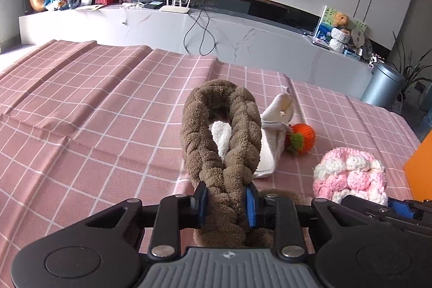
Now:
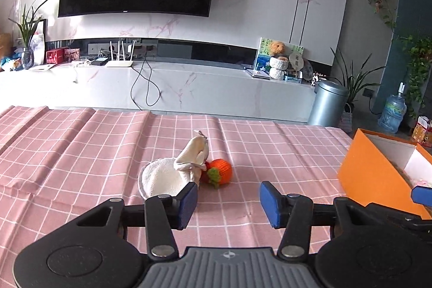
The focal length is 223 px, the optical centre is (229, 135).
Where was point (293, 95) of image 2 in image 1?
[349, 70]
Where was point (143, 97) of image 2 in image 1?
[196, 45]
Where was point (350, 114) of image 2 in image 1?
[400, 104]
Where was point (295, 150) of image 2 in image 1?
[367, 129]
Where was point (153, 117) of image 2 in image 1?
[220, 64]
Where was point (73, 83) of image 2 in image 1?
[122, 24]
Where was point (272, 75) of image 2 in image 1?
[332, 46]
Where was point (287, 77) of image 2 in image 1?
[346, 52]
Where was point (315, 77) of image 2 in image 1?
[374, 58]
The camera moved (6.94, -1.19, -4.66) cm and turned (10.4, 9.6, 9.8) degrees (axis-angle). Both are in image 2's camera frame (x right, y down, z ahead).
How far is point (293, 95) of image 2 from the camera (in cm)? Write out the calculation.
Match in image 1: (349, 70)
Lens distortion: too large to triangulate
Estimated depth ≈ 163.8 cm
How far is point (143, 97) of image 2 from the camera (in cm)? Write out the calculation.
Match in image 1: (196, 45)
Lens distortion: too large to triangulate
Estimated depth ≈ 143.6 cm
